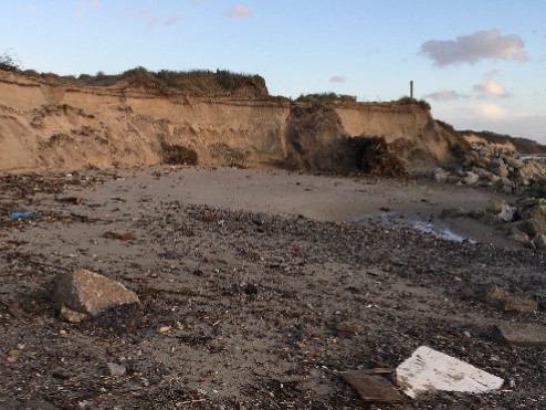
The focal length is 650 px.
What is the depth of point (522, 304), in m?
6.777
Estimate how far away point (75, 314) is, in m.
5.234
